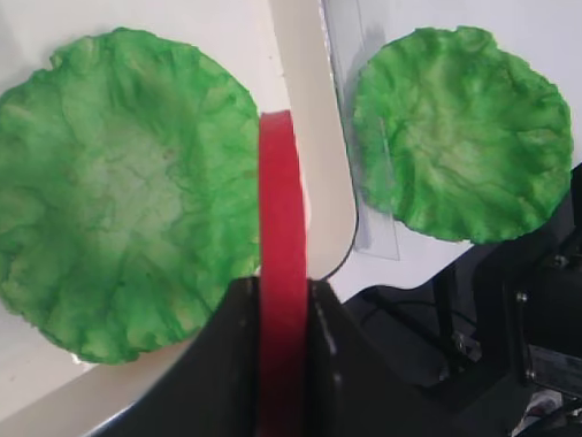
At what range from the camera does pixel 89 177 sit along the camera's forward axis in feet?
0.623

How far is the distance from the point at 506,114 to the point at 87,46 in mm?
194

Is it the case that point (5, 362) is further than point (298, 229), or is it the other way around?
point (5, 362)

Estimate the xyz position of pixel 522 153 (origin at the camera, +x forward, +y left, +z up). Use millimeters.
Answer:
(276, -112, 32)

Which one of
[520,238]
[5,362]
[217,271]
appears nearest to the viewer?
[5,362]

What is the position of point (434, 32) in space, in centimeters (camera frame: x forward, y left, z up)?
(27.6, -7.1, 9.2)

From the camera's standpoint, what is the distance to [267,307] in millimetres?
97

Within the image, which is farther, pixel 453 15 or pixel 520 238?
pixel 520 238

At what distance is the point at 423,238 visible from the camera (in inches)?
14.86

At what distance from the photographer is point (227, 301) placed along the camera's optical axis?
10.5 centimetres

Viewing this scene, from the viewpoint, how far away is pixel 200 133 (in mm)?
216

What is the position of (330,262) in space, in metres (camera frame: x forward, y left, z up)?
(0.284, -0.020, -0.022)

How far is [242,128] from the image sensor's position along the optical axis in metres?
0.227

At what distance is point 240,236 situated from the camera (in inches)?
9.38

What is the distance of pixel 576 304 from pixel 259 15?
1.077 ft

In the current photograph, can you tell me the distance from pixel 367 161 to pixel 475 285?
208 millimetres

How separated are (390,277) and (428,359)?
1.444m

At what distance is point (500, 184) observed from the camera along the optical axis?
290 mm

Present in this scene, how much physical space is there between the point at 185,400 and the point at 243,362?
0.013 m

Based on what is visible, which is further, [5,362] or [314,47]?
[314,47]

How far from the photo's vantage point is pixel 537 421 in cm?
48.7

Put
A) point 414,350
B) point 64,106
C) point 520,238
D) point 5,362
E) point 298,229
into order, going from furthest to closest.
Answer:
point 414,350 → point 520,238 → point 5,362 → point 64,106 → point 298,229

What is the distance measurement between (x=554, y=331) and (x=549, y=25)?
24.5 centimetres
